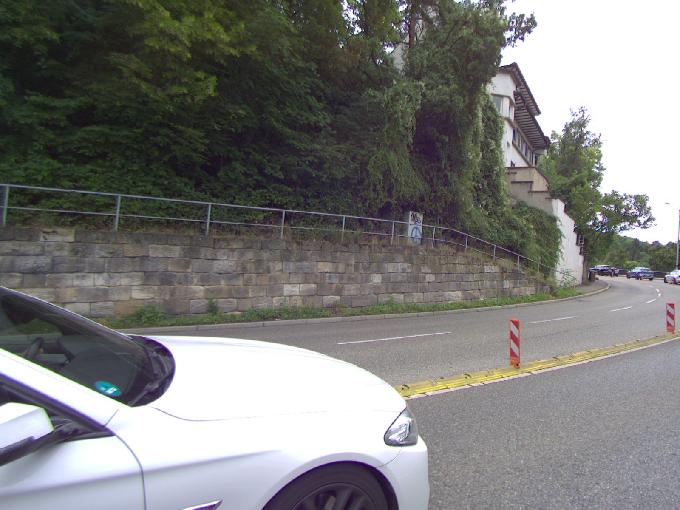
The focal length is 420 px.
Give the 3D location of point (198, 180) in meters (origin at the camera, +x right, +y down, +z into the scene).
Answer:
(-4.45, -2.26, 13.51)

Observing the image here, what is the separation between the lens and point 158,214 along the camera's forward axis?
11.4m

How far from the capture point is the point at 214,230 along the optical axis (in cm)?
1219

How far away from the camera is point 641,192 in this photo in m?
30.3

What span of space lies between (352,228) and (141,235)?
18.9ft

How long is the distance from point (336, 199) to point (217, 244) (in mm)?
4931

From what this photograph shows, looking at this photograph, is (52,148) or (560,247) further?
(560,247)

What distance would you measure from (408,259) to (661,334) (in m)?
7.07

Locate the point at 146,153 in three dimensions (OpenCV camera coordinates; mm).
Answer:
(-5120, -2605, 11444)

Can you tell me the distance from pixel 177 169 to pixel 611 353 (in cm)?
1161

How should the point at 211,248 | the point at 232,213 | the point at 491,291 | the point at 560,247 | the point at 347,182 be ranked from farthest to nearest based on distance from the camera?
1. the point at 560,247
2. the point at 491,291
3. the point at 347,182
4. the point at 232,213
5. the point at 211,248

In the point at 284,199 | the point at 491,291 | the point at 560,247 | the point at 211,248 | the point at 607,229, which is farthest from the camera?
the point at 607,229

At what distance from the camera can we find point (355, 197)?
48.2 ft

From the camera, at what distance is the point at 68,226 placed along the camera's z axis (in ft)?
29.9

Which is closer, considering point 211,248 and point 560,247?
point 211,248

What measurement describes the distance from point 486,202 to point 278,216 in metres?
11.6

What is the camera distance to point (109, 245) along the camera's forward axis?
9.42 m

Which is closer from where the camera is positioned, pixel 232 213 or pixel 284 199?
pixel 232 213

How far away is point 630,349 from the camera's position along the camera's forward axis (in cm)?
736

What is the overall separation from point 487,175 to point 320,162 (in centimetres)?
1098

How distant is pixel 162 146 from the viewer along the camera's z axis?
1172 centimetres

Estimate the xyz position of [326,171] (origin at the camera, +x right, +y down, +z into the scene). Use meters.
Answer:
(-0.43, -2.65, 13.93)

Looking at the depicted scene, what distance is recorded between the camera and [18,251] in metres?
8.76
